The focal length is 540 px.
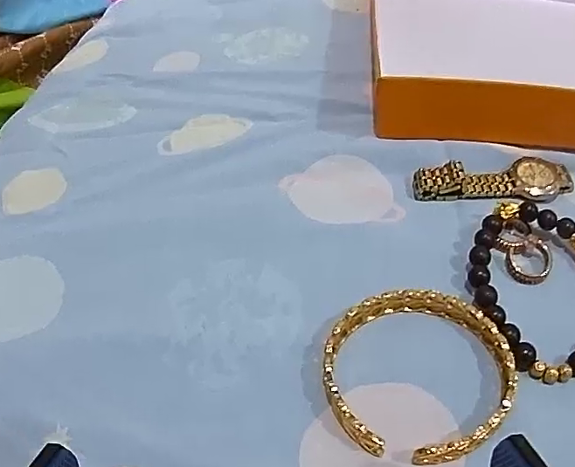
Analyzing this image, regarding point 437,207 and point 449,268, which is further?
point 437,207

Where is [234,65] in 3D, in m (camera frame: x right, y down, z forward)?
(-0.031, -0.100, 0.306)

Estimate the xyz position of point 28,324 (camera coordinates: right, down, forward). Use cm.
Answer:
(-9.8, 3.3, 18.5)

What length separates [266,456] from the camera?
144 millimetres

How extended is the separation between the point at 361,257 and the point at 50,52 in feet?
1.690

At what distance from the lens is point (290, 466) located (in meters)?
0.141

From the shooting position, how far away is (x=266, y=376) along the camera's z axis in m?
0.162

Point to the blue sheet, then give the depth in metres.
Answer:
[124,265], 0.201 metres

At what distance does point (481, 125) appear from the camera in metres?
0.223

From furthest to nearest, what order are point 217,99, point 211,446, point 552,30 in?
point 552,30
point 217,99
point 211,446

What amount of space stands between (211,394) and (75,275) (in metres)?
0.080

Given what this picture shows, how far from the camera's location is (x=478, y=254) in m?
0.177

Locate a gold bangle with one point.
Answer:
(419, 374)

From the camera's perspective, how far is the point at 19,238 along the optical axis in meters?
0.220

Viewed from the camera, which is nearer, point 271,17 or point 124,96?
point 124,96

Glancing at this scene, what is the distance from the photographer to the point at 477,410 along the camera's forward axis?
14.6 centimetres

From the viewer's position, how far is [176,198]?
226 mm

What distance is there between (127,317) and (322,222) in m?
0.081

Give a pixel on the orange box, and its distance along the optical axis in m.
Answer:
(570, 130), 0.216 m

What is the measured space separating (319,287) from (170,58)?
20.9 cm

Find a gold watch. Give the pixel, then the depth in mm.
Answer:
(495,180), 212 mm

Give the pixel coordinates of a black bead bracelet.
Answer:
[543, 291]
